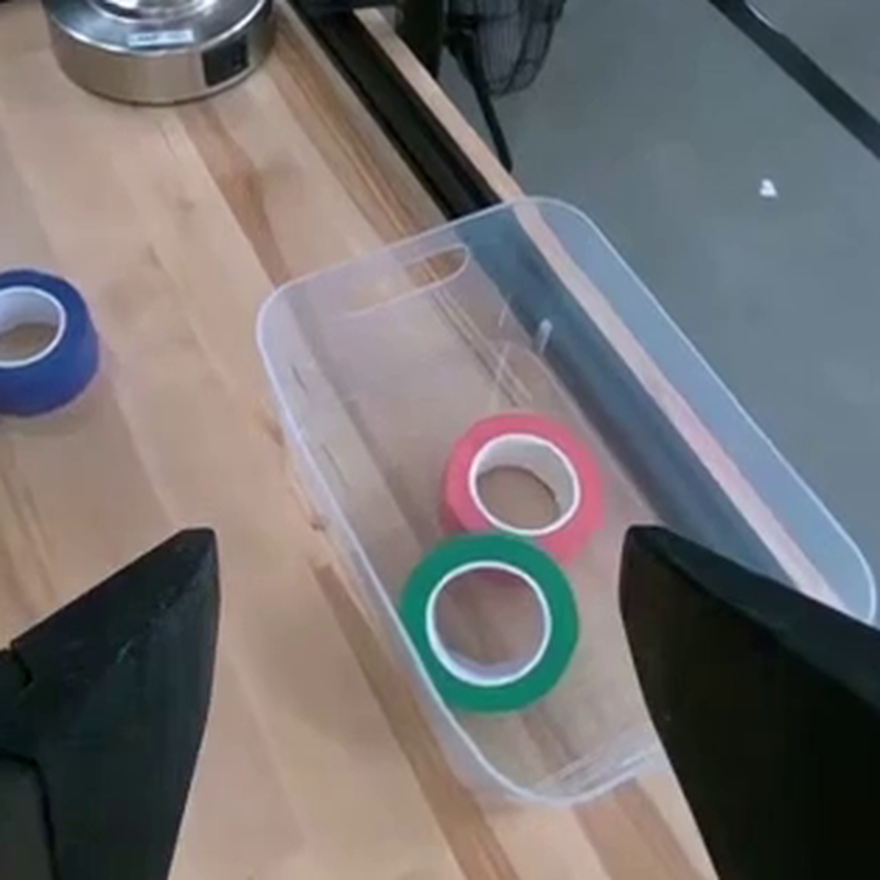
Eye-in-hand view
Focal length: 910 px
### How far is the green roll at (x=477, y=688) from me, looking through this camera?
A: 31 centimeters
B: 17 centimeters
A

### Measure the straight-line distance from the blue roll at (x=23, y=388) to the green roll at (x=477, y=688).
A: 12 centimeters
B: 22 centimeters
B

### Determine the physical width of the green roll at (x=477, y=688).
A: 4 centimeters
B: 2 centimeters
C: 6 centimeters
C

